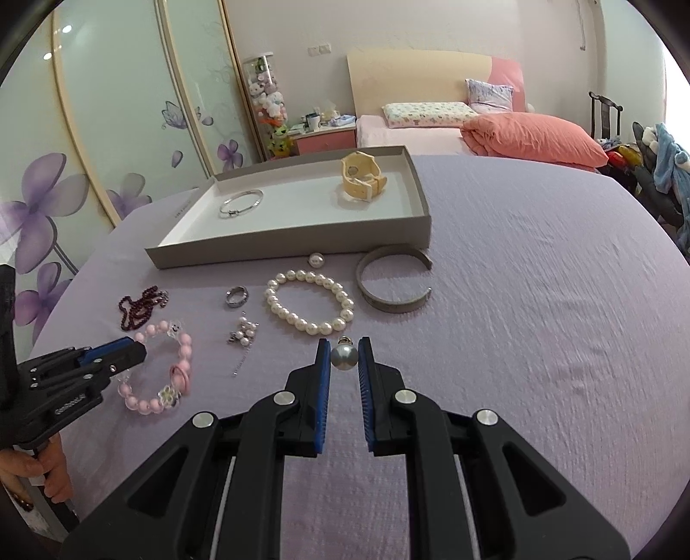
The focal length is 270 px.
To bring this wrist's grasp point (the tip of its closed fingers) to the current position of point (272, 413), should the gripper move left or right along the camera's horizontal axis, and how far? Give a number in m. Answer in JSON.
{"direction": "left", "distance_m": 0.023}

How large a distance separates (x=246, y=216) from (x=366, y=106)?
76.70 inches

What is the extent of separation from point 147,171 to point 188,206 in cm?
97.6

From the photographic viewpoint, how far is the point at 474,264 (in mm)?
210

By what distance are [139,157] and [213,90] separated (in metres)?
0.860

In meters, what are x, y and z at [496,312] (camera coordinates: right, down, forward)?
(0.112, 0.024, 0.173)

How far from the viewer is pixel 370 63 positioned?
4.979 ft

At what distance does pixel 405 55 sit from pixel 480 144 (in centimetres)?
110.0

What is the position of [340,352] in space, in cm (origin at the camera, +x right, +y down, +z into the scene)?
(-0.2, 3.4, 12.2)

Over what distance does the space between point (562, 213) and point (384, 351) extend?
294mm

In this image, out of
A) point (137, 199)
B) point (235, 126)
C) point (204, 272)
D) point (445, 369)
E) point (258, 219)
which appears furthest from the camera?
point (235, 126)

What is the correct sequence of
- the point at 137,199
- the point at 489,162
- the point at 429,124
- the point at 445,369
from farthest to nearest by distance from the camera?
the point at 429,124 > the point at 137,199 > the point at 489,162 > the point at 445,369

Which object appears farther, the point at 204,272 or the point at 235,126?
the point at 235,126

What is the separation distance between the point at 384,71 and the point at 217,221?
2.002 metres

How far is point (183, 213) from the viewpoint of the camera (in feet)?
1.094

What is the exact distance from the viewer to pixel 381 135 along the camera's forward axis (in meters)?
1.433

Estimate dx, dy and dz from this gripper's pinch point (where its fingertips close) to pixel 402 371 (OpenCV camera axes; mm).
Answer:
(35, 20, 27)

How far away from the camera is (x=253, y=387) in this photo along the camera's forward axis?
0.533 ft

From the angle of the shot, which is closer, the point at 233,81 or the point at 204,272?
the point at 204,272

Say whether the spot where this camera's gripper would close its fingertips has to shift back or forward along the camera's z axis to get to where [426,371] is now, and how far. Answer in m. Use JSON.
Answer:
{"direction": "forward", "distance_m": 0.024}

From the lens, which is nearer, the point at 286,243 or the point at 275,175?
the point at 286,243

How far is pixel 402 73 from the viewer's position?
154.9cm

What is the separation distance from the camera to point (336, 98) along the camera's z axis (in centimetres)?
179.4

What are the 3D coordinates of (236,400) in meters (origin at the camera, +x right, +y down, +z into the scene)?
(-0.073, 0.081, 0.156)

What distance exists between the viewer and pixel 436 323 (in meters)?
0.177

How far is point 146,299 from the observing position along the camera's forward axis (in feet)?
0.784

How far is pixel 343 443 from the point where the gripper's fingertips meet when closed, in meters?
0.056
